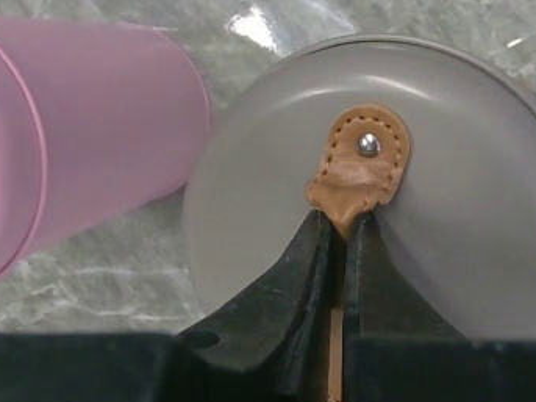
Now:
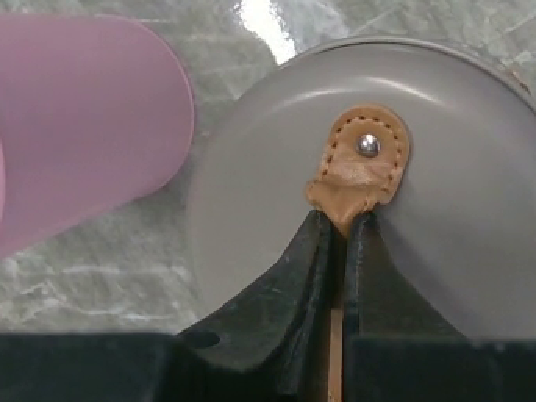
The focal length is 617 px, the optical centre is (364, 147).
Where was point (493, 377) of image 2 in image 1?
on the gripper
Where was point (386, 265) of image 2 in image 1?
on the gripper
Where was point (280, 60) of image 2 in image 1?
hidden
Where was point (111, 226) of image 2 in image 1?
[124, 228]
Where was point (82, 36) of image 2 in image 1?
[109, 42]
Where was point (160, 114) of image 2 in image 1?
[179, 119]
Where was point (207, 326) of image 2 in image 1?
on the gripper
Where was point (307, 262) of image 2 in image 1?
on the gripper
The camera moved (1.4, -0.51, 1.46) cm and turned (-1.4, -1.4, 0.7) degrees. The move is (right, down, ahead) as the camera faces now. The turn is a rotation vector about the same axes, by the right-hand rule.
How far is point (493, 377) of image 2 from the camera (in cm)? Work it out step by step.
Match in image 1: it moves with the camera, so can't triangulate
Estimated depth ≈ 3.2 cm
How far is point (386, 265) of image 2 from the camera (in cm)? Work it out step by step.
Match in image 1: it moves with the camera, so can't triangulate
Estimated depth ≈ 10.6 cm
